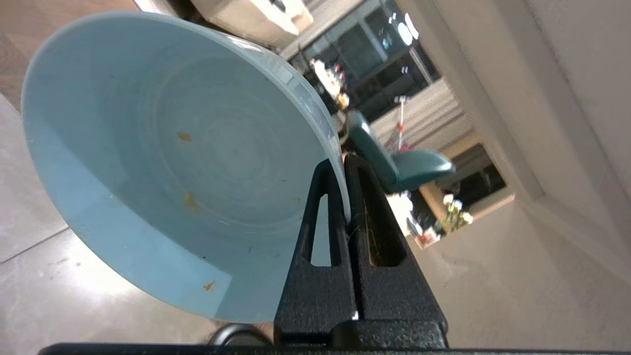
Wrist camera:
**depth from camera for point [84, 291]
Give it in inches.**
Roughly 26.7 in.

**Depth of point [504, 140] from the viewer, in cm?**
51.9 cm from the camera.

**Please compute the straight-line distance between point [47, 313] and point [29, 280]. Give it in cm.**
Roughly 7.4 cm.

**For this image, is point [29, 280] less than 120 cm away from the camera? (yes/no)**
yes

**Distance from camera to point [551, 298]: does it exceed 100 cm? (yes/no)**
no

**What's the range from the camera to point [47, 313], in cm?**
59.9 cm from the camera.

